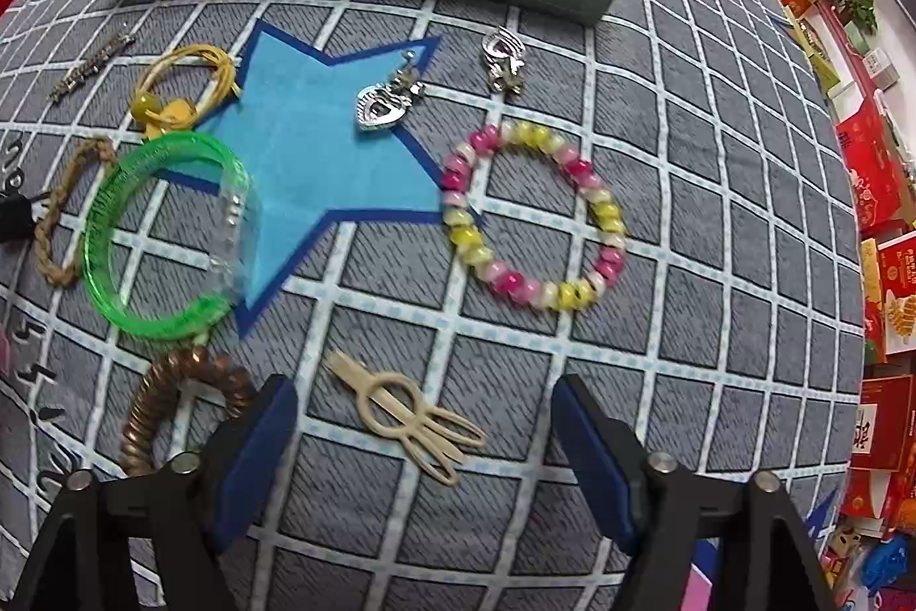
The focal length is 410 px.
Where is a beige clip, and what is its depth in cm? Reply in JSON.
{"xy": [420, 434], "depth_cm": 11.6}
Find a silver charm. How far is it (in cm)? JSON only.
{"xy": [387, 101], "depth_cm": 13.9}
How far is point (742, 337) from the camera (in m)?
0.134
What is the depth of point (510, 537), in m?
0.112
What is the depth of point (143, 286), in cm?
12.1
